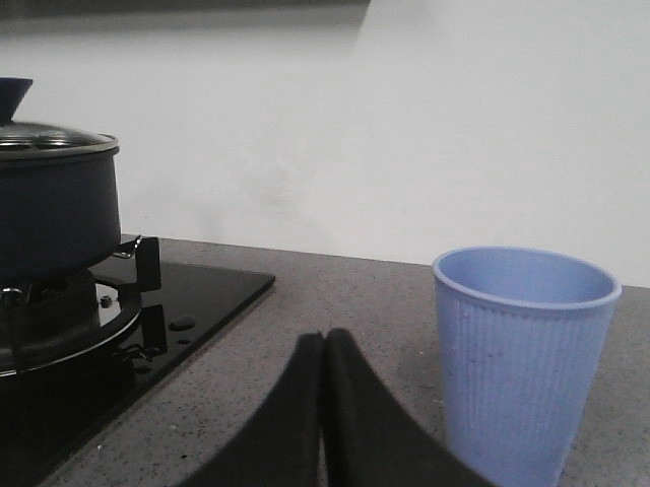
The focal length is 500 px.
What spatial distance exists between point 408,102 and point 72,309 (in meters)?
0.382

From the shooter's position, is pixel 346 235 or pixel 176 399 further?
pixel 346 235

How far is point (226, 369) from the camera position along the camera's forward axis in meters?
0.356

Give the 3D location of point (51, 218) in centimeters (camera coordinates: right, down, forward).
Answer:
(-18.5, -1.0, 33.4)

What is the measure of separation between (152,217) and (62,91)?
0.668ft

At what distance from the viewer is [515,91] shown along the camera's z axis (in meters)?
0.510

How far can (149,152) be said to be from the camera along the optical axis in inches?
25.72

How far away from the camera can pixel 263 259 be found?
0.592 metres

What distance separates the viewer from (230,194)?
0.635 meters

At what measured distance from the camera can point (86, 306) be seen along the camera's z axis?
1.308 ft

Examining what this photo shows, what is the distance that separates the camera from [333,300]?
47.9 cm

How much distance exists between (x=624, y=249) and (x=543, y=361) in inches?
14.92

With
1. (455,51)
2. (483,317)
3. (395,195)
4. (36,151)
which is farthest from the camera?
(395,195)

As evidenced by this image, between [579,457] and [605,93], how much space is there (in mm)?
361

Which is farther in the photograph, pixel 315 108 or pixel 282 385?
pixel 315 108

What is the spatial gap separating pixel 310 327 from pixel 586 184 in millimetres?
321

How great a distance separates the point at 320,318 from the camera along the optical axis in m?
0.441

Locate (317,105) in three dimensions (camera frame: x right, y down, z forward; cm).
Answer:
(-1.3, -14.8, 57.3)

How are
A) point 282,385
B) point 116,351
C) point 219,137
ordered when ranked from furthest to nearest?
point 219,137, point 116,351, point 282,385

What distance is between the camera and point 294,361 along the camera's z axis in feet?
0.304

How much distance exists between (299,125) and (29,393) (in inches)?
15.13

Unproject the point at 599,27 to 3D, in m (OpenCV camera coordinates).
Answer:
(0.256, -0.194, 0.474)

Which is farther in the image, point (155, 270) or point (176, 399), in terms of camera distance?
point (155, 270)
